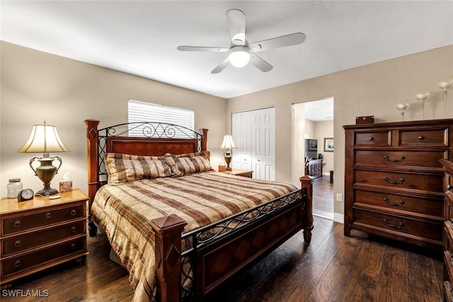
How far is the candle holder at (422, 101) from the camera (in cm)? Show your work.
Opposite edges: (428, 91), (421, 118)
Actual size ≈ 35.9 cm
Apparent size = sqrt((428 - 421)^2 + (118 - 91)^2) = 28 px
Focal length ≈ 190 px
Distance = focal length * actual size / apparent size = 190 * 35.9 / 28 = 243.6 cm
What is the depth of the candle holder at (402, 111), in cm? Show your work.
Opposite edges: (408, 102), (401, 120)
Actual size ≈ 26.0 cm
Apparent size = sqrt((408 - 401)^2 + (120 - 102)^2) = 19 px
Distance = focal length * actual size / apparent size = 190 * 26.0 / 19 = 260.0 cm
